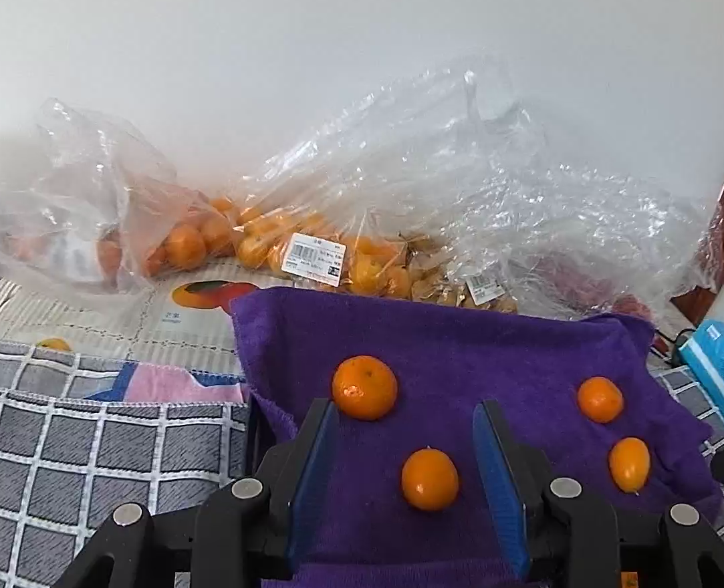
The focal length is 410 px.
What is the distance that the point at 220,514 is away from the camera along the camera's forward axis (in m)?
0.07

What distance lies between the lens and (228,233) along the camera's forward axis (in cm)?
37.3

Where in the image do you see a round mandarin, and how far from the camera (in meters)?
(364, 387), 0.241 meters

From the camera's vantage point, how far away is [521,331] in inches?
13.08

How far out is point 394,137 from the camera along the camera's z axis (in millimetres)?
346

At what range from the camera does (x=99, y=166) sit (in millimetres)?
210

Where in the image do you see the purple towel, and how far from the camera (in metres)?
(480,363), 0.320 metres

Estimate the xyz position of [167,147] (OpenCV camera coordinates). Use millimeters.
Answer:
(-210, -156, 384)

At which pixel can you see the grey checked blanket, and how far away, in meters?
(79,464), 0.181 meters

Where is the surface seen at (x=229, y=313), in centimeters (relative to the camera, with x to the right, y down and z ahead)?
(-10.7, 1.5, 31.9)

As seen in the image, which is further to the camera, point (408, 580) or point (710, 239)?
point (710, 239)

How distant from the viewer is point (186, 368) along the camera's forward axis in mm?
262

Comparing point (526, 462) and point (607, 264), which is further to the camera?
point (607, 264)

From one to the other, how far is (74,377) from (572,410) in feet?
1.22

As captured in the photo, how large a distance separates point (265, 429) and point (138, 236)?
0.489ft

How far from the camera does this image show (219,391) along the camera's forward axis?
25.0cm

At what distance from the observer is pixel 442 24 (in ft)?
1.12

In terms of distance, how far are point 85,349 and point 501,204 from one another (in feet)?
1.22

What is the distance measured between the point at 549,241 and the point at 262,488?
344 millimetres

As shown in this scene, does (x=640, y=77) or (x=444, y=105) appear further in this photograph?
(x=640, y=77)

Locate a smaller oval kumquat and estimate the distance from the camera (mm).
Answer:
[430,478], 197 mm
